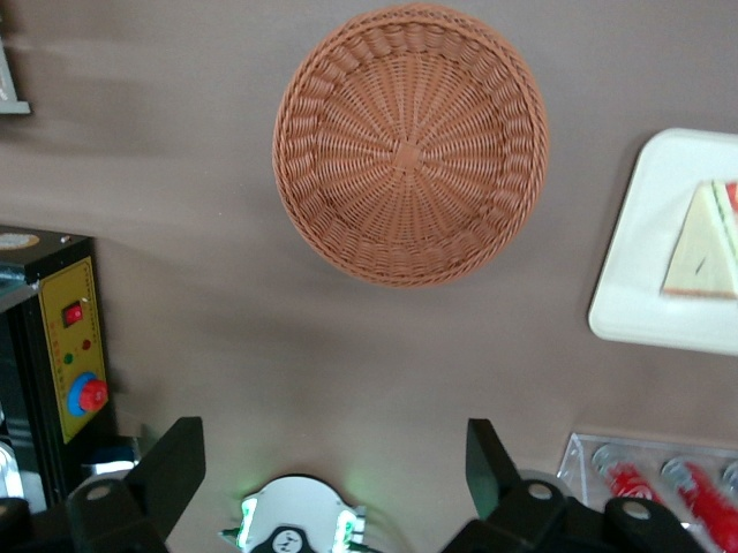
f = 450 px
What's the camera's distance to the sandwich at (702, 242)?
Around 21.4 inches
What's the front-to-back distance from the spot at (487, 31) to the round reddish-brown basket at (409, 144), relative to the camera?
Around 3.4 inches
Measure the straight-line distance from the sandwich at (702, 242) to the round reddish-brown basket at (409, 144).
Around 14.9 inches
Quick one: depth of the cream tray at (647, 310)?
Around 23.0 inches
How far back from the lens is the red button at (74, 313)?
Around 22.2 inches
